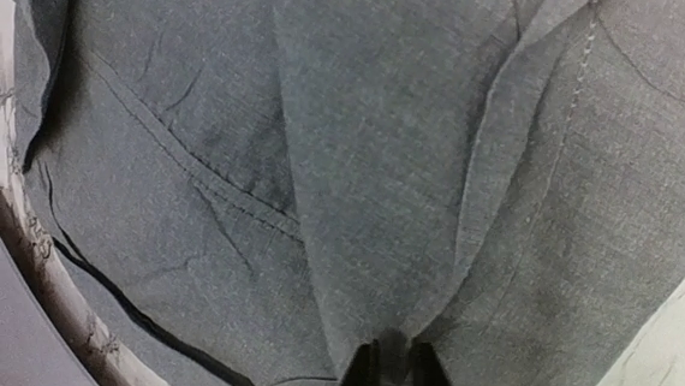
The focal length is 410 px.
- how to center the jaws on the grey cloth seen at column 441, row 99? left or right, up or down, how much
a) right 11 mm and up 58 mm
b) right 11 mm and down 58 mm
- a
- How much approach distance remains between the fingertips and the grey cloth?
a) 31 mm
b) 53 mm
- a
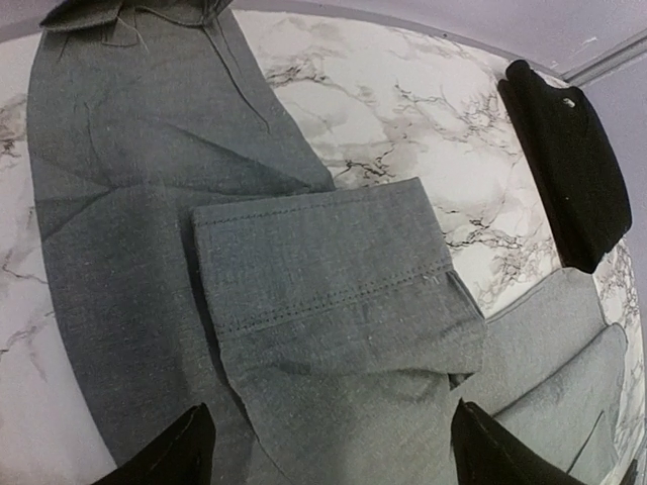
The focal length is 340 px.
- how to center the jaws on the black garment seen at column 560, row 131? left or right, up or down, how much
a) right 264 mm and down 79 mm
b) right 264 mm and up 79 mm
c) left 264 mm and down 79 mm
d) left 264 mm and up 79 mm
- b
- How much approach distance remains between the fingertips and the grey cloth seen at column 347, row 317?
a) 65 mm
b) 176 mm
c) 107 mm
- a
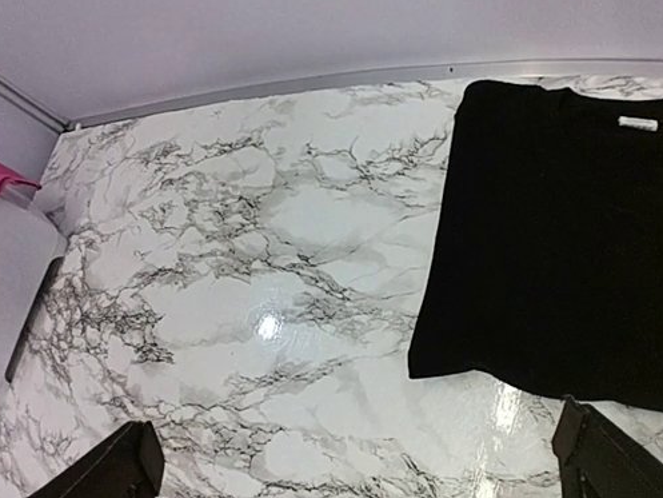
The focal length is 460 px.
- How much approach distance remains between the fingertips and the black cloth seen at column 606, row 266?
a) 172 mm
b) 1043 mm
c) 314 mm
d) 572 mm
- a
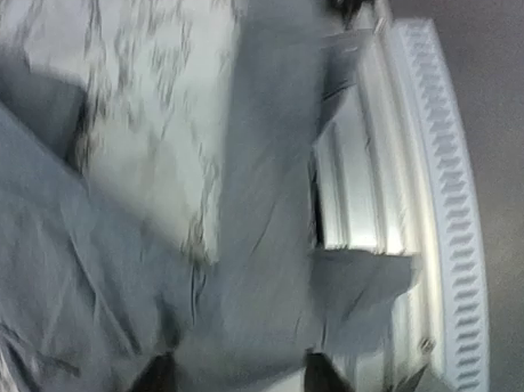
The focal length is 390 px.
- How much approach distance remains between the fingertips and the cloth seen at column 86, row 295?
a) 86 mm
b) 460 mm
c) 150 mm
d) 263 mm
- c
